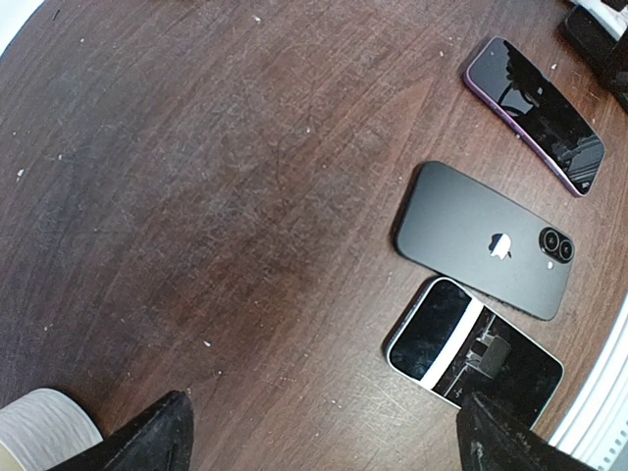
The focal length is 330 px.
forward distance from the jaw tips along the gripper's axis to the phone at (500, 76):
8 inches.
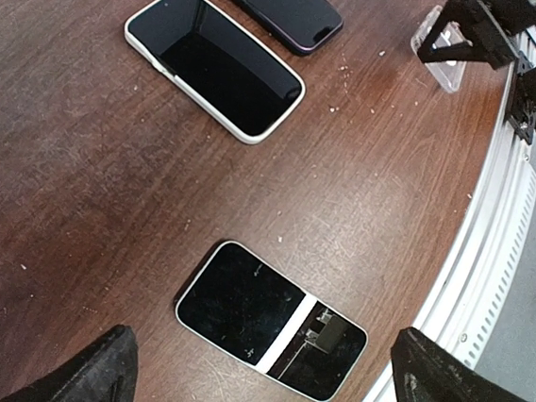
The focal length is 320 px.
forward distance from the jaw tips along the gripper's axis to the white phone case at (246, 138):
6 inches.
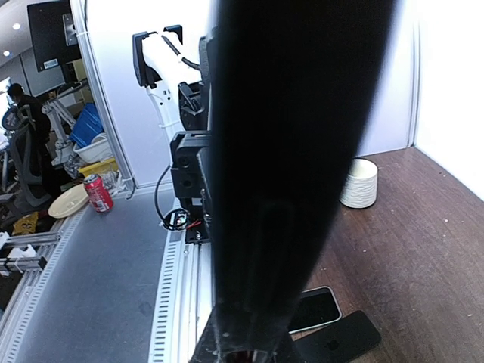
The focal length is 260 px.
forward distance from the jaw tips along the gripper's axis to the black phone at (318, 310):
8 inches.
